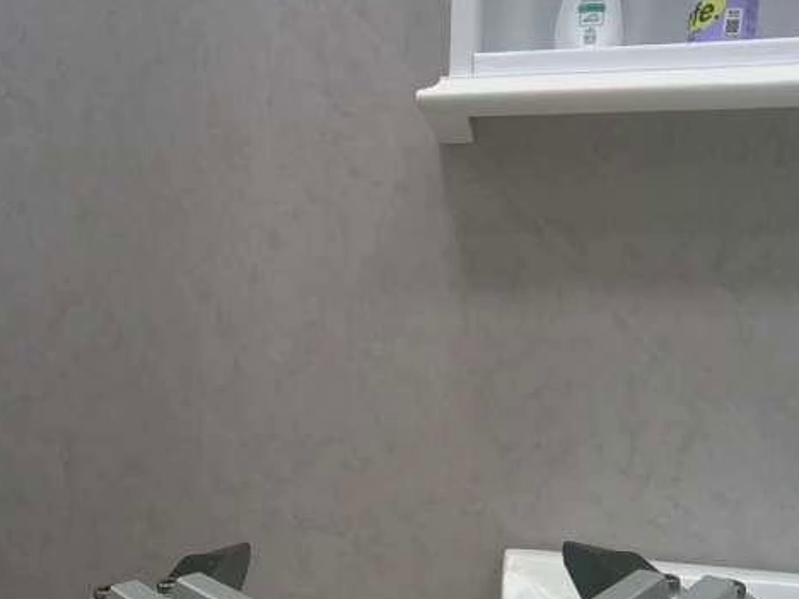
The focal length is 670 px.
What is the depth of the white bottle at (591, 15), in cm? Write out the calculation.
Real span ≈ 4.4 cm
Edge pixels: (559, 15), (622, 15)
Apparent span = 622 − 559 = 63 px
Depth = focal length × real span ÷ apparent span = 670 × 4.4 ÷ 63 = 46.8 cm
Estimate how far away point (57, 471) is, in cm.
71.5
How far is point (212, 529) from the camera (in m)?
0.695
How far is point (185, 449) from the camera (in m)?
0.682
